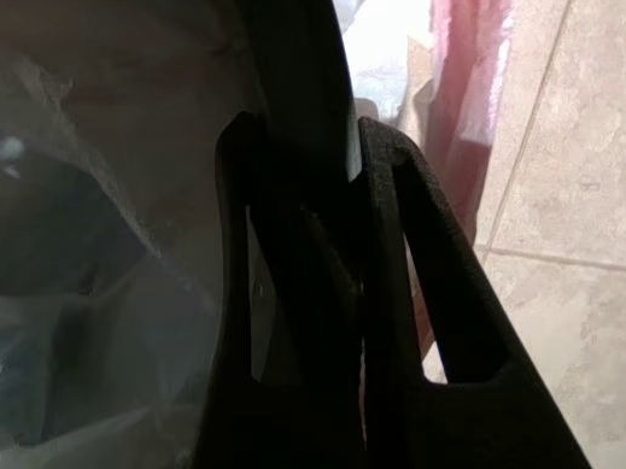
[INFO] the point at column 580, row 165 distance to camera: 17.9 in
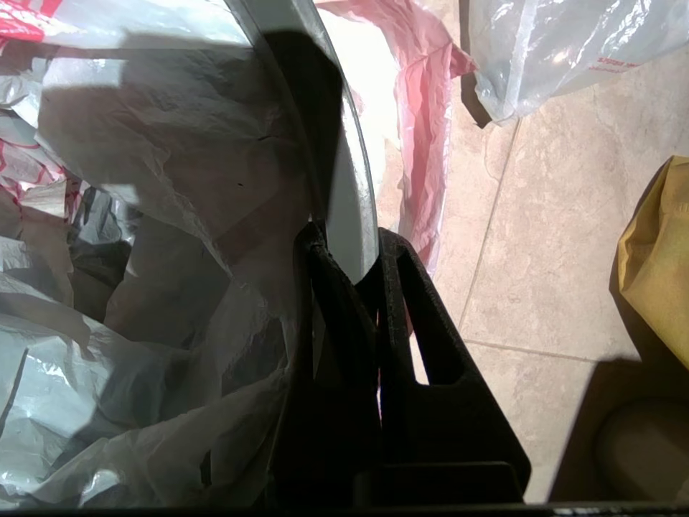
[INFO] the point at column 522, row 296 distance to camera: 18.3 in
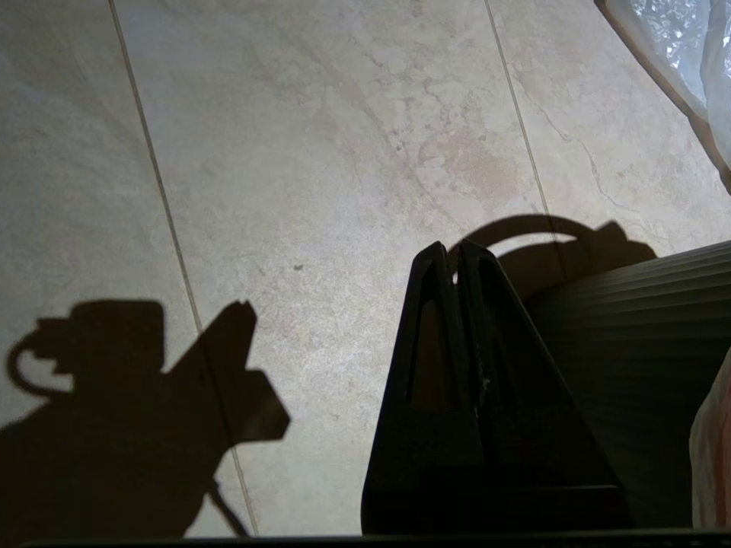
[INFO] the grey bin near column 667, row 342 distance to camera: 9.5 in
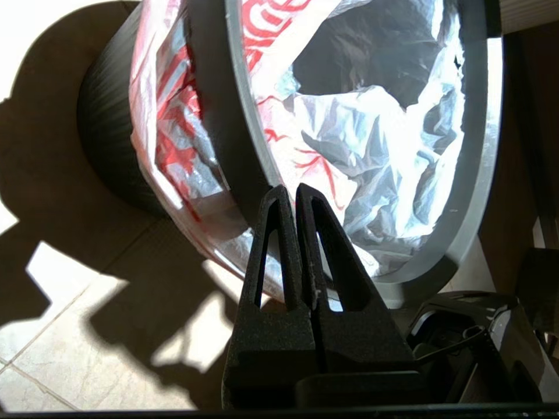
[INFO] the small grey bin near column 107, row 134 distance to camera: 11.5 in
